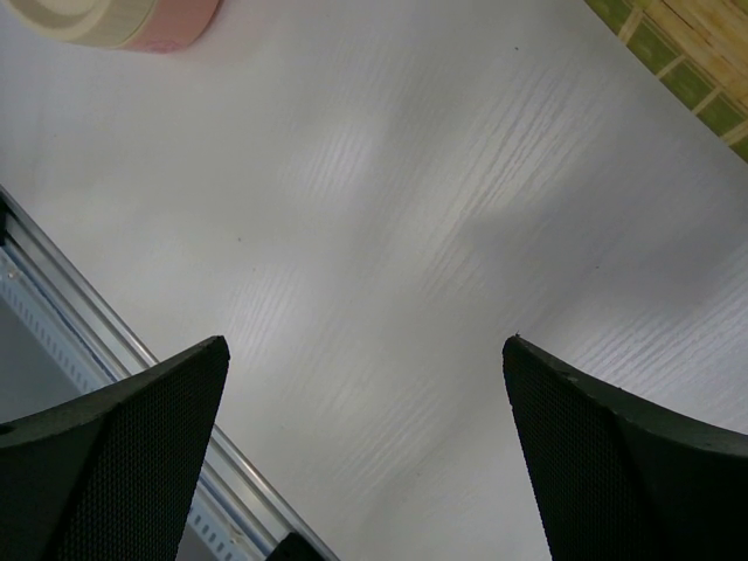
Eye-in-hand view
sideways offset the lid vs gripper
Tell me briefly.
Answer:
Roughly 0.136 metres to the left.
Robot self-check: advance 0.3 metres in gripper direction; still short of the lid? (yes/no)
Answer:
No.
